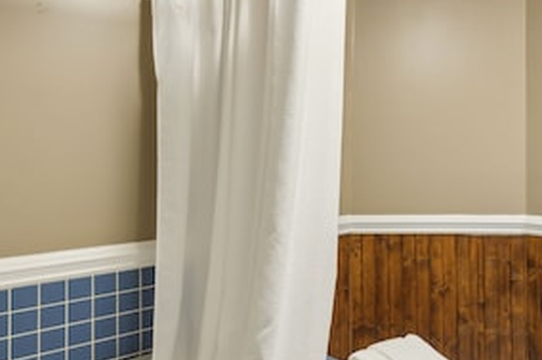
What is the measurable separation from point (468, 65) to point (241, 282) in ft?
5.40

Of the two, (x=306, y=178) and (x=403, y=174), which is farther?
(x=403, y=174)

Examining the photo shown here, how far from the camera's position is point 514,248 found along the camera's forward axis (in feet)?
8.48

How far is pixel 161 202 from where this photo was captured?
2140 mm

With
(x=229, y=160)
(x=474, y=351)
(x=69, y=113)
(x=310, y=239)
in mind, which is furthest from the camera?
(x=474, y=351)

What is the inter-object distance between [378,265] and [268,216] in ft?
4.57

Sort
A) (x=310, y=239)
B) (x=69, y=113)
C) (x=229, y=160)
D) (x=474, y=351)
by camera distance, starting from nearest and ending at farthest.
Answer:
1. (x=310, y=239)
2. (x=229, y=160)
3. (x=69, y=113)
4. (x=474, y=351)

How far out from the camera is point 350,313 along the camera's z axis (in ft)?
9.12

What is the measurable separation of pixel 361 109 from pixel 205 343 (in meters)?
1.46

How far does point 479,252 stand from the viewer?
8.64 ft

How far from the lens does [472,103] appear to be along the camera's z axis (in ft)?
8.79

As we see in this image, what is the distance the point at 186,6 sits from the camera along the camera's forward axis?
7.20 feet

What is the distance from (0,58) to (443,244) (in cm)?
190

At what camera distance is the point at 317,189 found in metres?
1.55

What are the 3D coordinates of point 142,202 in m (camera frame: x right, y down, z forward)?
(-0.46, 0.10, 2.33)

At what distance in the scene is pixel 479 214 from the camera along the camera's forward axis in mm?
2641

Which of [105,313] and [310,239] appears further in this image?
[105,313]

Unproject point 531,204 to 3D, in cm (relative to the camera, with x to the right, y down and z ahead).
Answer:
(126, 11, 258)

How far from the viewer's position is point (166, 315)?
81.6 inches

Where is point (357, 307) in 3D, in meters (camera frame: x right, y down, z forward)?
(0.44, 0.64, 2.79)

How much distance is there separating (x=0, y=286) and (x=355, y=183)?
154 cm

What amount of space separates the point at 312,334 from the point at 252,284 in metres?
0.22

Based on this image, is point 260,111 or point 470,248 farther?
point 470,248
